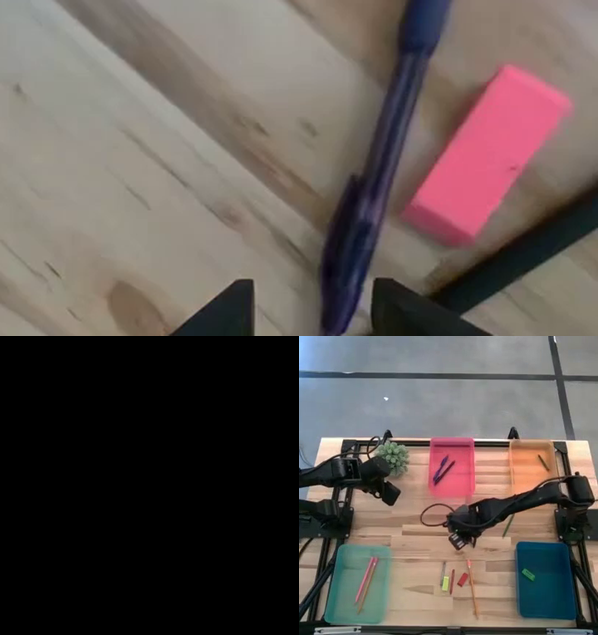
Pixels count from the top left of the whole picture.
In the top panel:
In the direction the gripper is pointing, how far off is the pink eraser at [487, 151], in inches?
Approximately 1.3 in.

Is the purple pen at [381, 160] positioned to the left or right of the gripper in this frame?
Looks like right.

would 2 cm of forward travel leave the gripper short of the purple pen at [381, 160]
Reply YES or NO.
YES

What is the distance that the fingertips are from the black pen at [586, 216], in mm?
The gap is 82 mm.

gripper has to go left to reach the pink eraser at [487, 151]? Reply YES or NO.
NO

